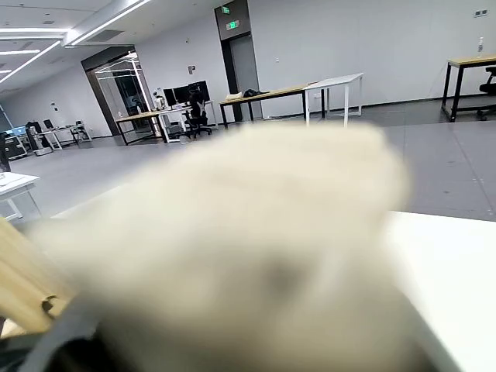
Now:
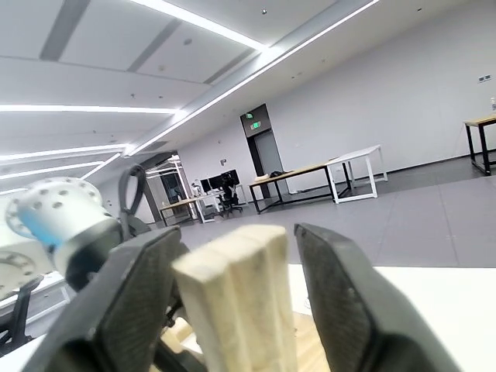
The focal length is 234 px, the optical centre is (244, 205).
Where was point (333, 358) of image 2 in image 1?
on the gripper
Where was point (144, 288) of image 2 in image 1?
on the gripper
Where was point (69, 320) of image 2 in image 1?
on the gripper
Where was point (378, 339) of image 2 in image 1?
on the gripper
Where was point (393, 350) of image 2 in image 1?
on the gripper
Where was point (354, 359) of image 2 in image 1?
on the gripper
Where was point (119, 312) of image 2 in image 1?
on the gripper
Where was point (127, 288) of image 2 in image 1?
on the gripper
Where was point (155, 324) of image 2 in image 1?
on the gripper
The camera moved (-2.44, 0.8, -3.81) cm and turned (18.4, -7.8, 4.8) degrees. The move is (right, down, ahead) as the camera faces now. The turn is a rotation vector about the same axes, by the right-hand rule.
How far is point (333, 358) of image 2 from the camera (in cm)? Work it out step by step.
Same point in image 1: it moves with the camera, so can't triangulate
Estimated depth ~ 7.1 cm
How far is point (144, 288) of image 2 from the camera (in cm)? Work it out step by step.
Same point in image 1: it moves with the camera, so can't triangulate
Estimated depth ~ 7.1 cm
